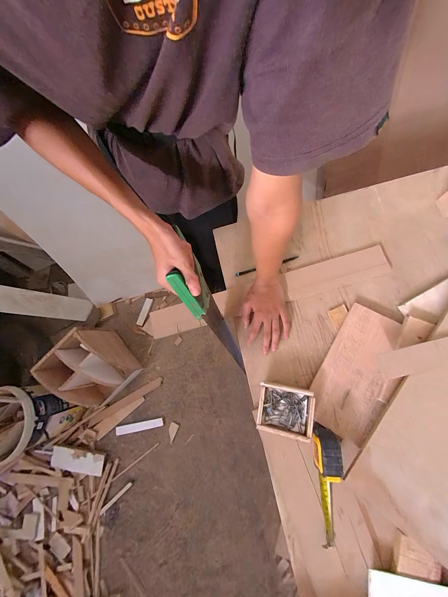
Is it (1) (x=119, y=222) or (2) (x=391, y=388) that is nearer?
(2) (x=391, y=388)

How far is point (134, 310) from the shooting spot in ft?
4.586

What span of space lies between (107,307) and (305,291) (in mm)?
1264

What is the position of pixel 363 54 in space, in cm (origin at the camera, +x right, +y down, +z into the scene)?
(9.7, -17.0, 15.6)

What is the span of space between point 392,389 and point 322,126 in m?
0.497

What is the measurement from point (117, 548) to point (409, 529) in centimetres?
136.7

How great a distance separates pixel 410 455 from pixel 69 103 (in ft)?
2.488

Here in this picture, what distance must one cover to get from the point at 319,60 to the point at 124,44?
17.1cm

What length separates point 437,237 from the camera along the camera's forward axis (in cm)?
54.9

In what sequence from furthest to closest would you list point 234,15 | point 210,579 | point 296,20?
point 210,579, point 234,15, point 296,20

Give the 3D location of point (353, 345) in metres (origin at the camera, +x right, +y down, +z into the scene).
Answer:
(0.292, 0.107, 0.504)

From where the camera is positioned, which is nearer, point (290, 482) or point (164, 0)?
point (164, 0)

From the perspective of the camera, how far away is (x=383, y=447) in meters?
0.425

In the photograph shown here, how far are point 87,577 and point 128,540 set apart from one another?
0.215 m

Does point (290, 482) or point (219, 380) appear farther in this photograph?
point (219, 380)

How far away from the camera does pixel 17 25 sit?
0.174 meters

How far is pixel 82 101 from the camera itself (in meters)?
0.254

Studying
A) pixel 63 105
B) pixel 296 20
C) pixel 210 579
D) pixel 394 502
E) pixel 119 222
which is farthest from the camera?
pixel 119 222

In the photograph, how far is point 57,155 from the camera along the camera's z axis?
31.2 centimetres

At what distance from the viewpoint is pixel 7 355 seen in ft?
4.740

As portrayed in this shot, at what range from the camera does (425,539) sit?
0.383 meters

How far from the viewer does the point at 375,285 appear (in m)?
0.543

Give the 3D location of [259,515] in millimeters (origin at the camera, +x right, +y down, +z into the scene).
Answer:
(171, 1058, 1090)
